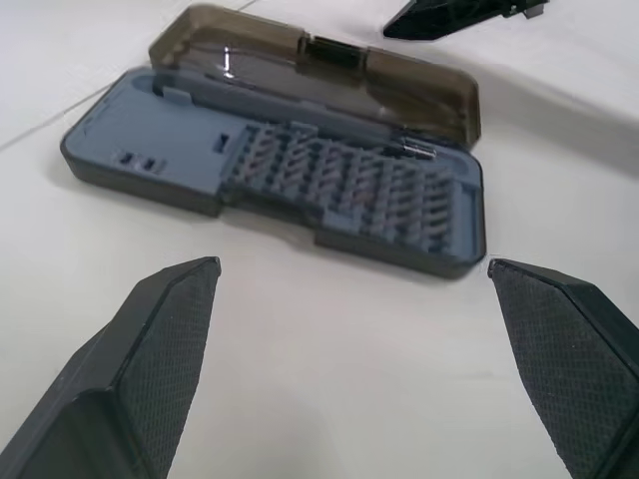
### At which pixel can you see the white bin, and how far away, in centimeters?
There isn't a white bin in this view.

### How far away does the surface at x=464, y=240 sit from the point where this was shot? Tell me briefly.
Depth: 18.5 centimeters.

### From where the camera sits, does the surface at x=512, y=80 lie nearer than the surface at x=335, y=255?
No.

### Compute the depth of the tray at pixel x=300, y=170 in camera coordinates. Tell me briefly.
Roughly 19.4 centimeters from the viewpoint.

